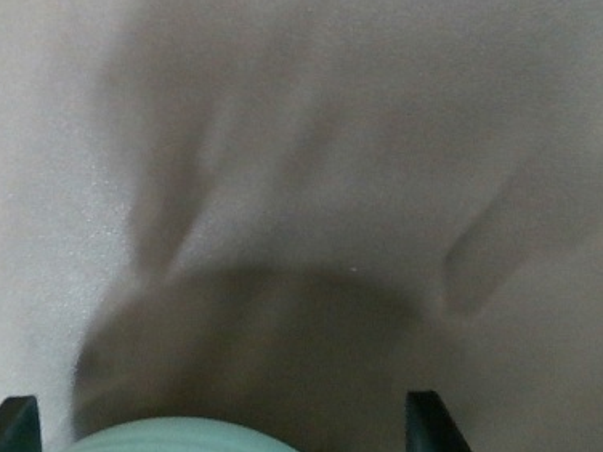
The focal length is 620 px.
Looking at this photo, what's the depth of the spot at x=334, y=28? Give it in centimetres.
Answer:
about 15 cm
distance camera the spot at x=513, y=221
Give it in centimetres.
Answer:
about 17 cm
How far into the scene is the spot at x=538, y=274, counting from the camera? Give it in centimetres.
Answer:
about 17 cm
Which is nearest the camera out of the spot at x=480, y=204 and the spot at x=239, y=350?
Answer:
the spot at x=480, y=204
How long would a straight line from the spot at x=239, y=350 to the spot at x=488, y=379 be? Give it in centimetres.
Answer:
about 7 cm
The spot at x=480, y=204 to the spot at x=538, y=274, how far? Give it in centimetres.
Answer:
about 3 cm
